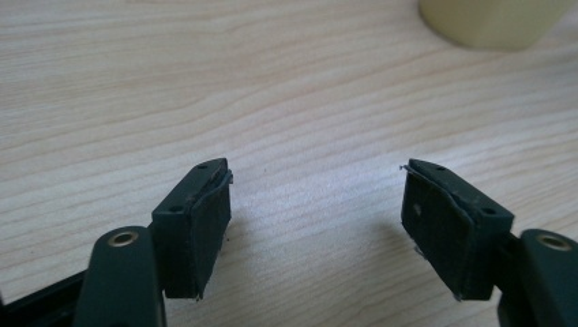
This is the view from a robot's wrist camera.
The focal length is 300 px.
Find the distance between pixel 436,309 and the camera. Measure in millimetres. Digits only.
96

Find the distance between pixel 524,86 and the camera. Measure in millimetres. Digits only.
150

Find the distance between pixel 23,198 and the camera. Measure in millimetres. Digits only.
113

